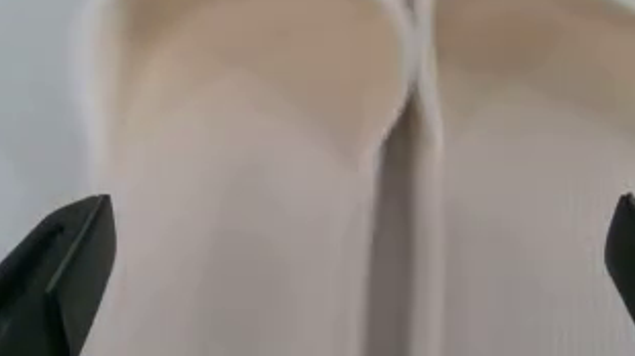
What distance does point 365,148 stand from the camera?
0.752 feet

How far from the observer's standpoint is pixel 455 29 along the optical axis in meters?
0.253

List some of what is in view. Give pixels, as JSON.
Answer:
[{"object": "cream slippers", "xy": [252, 344]}]

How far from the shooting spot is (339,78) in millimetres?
249

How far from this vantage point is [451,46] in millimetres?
253

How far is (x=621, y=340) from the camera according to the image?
0.602 feet

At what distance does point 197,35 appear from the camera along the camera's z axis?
26.3 cm

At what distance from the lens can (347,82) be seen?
247 millimetres
